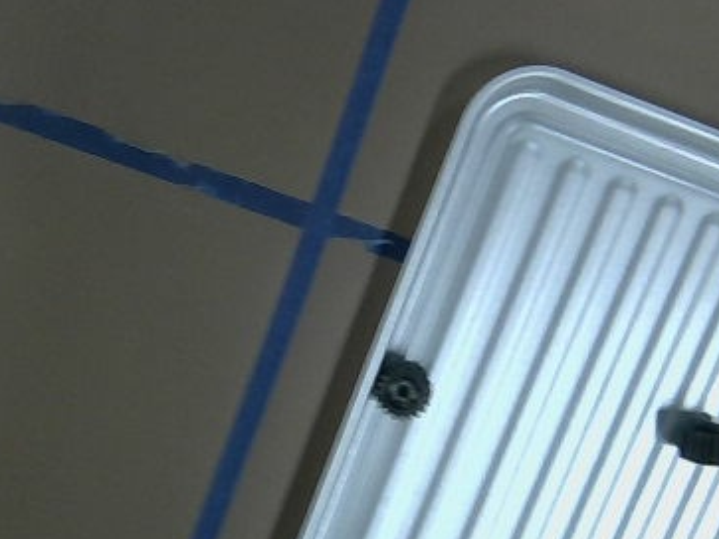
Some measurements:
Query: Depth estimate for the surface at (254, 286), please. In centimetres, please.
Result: 34.5 centimetres
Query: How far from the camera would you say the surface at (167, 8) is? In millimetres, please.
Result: 330 millimetres
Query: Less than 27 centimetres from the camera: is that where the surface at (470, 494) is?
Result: nope
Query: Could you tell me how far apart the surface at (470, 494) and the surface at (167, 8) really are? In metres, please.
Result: 0.215 metres
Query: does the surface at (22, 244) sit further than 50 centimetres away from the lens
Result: nope
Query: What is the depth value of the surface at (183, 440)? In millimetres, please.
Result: 349 millimetres
